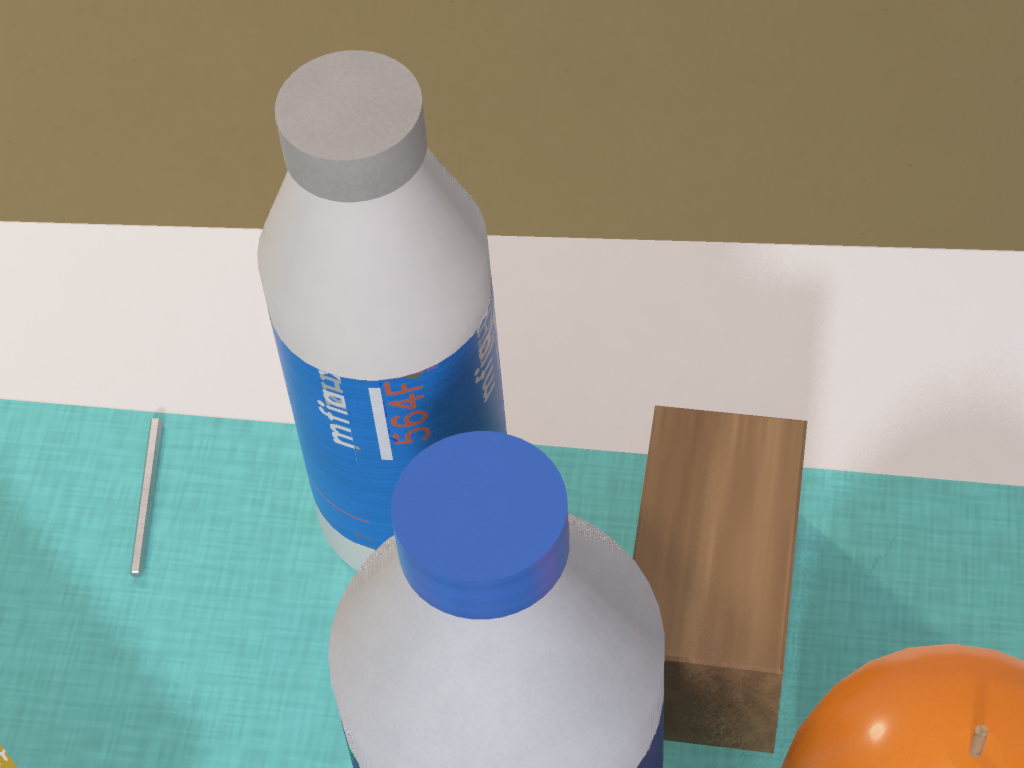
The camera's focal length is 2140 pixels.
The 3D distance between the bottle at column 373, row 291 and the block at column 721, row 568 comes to 0.107 meters.
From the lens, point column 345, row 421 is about 0.484 meters away.
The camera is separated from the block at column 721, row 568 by 0.491 meters.
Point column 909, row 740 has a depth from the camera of 0.435 meters.
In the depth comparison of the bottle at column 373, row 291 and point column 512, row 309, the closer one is the bottle at column 373, row 291.
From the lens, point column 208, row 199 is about 1.553 meters away.
